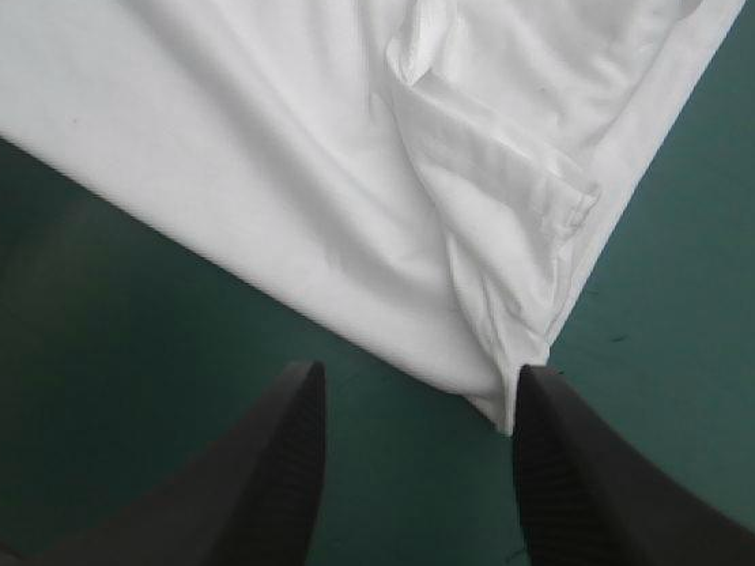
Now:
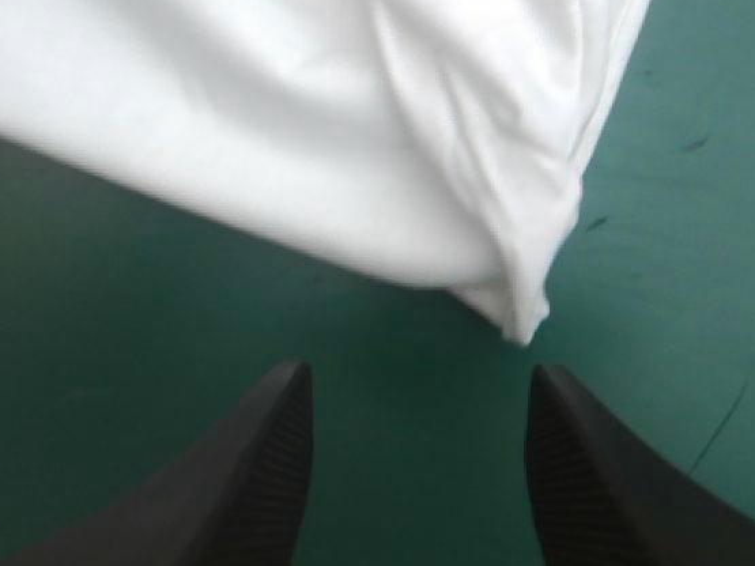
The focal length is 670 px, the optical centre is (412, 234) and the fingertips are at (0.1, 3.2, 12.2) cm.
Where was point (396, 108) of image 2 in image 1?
[453, 289]
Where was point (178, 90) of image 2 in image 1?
[324, 256]
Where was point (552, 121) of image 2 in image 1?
[538, 315]
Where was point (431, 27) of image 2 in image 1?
[479, 256]
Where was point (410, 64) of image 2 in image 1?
[464, 271]
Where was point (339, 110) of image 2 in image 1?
[419, 285]
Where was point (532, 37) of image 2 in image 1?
[531, 270]
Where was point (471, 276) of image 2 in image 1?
[482, 390]
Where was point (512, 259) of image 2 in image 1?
[508, 384]
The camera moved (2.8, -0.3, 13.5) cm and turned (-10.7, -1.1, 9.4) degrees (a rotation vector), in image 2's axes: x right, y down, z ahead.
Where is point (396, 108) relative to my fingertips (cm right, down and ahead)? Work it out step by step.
Match in image 1: (453, 289)
Lens distortion: small
With the camera's turn undone = (453, 289) rotated by (10.7, 1.1, -9.4) degrees = (464, 155)
Shift in x = 464 - 396 = 68 px
Pixels from centre = 464 - 412 = 52 px
Depth = (focal length · move right - pixels from centre · move ahead) / shift = (670 · 2.8 - 52 · 13.5) / 68 = (1876 - 702) / 68 = 1174 / 68 = 17.3 cm
Right of the camera = (x - centre x) · depth / focal length = (396 - 412) · 17.3 / 670 = -0.4 cm
Down from the camera = (y - centre y) · depth / focal length = (108 - 234) · 17.3 / 670 = -3.3 cm
Offset = (right, down, depth) - fingertips = (-0.4, -3.3, 17.3) - (0.1, 3.2, 12.2) = (-0.5, -6.5, 5.1) cm
Is that point where the fingertips would close? no
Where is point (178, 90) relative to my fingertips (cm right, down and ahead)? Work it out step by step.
Match in image 1: (324, 256)
Lens distortion: small
With the camera's turn undone = (324, 256) rotated by (10.7, 1.1, -9.4) degrees = (331, 144)
Shift in x = 331 - 178 = 153 px
Pixels from centre = 331 - 412 = -81 px
Depth = (focal length · move right - pixels from centre · move ahead) / shift = (670 · 2.8 - (-81) · 13.5) / 153 = (1876 - (-1093.5)) / 153 = 2969.5 / 153 = 19.4 cm
Right of the camera = (x - centre x) · depth / focal length = (178 - 412) · 19.4 / 670 = -6.8 cm
Down from the camera = (y - centre y) · depth / focal length = (90 - 234) · 19.4 / 670 = -4.2 cm
Offset = (right, down, depth) - fingertips = (-6.8, -4.2, 19.4) - (0.1, 3.2, 12.2) = (-6.9, -7.4, 7.2) cm
Is that point where the fingertips would close? no
